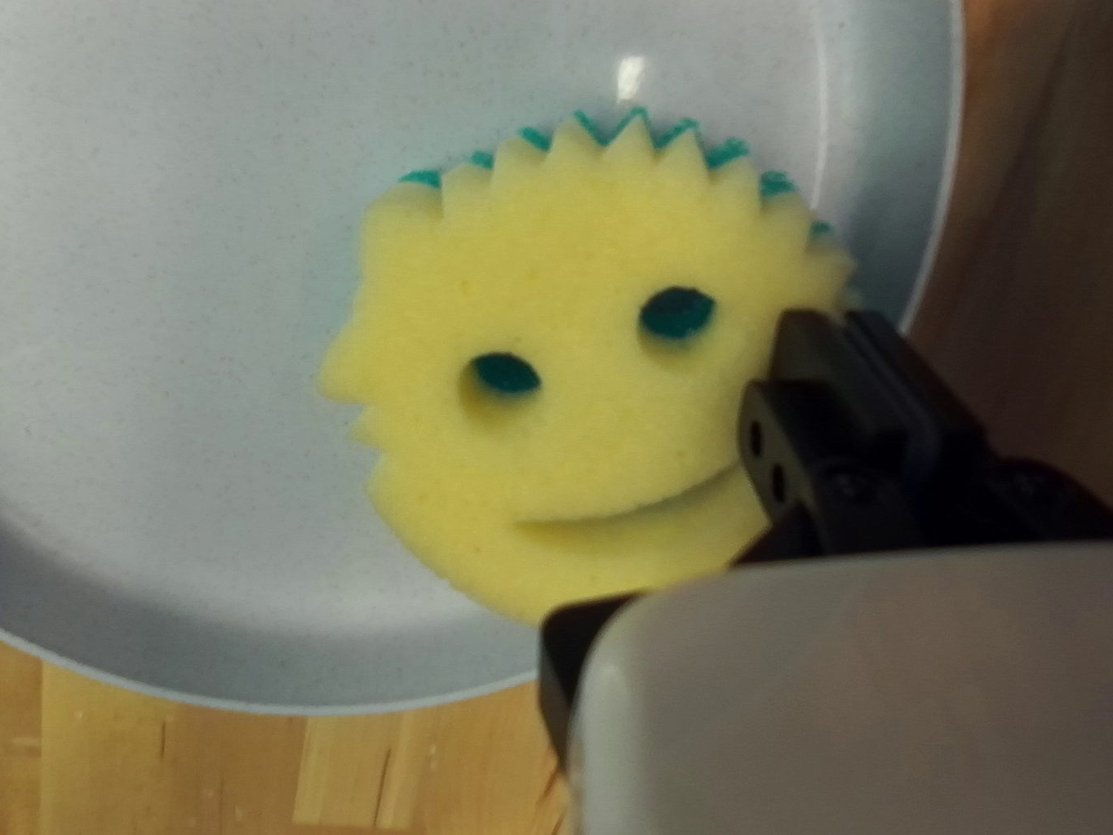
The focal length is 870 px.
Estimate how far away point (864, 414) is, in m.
0.12
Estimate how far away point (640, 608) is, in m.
0.08
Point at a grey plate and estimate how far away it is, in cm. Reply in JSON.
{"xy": [55, 150], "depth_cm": 17.7}
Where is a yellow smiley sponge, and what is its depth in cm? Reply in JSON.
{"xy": [587, 267], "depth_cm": 15.1}
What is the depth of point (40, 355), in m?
0.19
